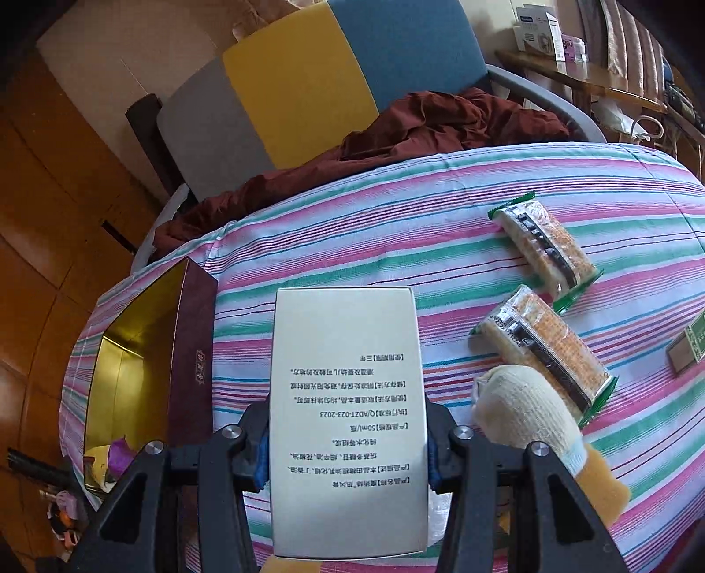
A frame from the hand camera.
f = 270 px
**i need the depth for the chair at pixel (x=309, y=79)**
Roughly 56.6 centimeters

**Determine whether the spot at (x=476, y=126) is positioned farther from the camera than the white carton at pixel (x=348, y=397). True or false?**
True

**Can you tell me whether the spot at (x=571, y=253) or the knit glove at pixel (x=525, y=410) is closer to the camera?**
The knit glove at pixel (x=525, y=410)

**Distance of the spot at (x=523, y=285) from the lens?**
Roughly 16.3 centimeters

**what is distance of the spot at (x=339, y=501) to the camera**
Roughly 6.6 centimeters

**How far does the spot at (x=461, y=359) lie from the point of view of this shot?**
Roughly 17.0 centimeters

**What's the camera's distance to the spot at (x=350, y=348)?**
Roughly 8.3 centimeters

